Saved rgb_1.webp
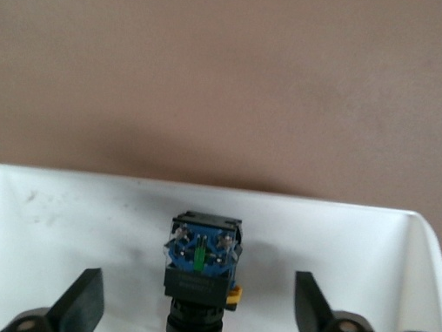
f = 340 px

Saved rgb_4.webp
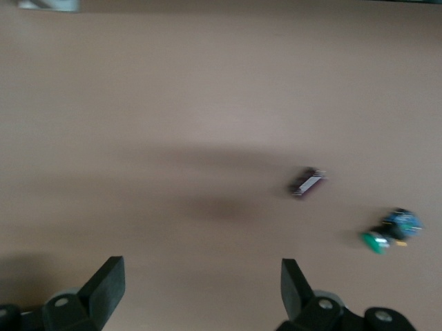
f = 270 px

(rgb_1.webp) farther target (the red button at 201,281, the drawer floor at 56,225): the drawer floor
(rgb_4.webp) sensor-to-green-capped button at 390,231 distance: 40.9 cm
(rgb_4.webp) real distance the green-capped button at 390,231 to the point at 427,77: 24.0 cm
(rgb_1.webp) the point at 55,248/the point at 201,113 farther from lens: the point at 201,113
